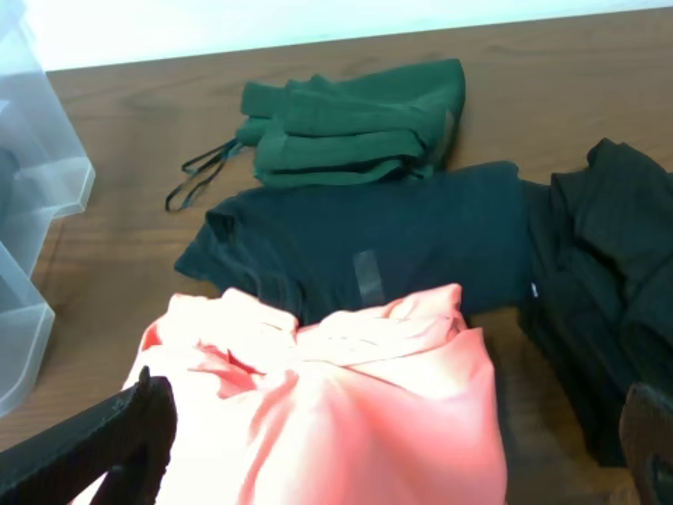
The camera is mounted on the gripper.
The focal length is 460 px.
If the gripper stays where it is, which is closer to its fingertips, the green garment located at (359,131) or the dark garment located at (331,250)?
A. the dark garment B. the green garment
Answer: A.
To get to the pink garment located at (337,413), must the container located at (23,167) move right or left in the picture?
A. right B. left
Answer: A.
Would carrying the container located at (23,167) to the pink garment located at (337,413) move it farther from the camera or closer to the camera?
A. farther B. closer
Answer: B.
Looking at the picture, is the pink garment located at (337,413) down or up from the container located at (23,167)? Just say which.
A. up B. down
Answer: B.
